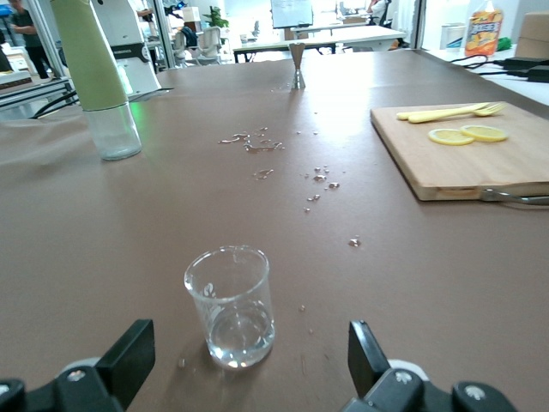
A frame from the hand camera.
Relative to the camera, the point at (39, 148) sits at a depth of six hundred forty-eight millimetres.
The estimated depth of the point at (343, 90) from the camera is eight hundred sixty-three millimetres.
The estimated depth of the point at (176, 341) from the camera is two hundred twenty-four millimetres.
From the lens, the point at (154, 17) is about one thousand five hundred thirty-one millimetres away.
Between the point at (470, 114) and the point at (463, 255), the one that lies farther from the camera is the point at (470, 114).
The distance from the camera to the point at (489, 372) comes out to one hundred eighty-six millimetres.
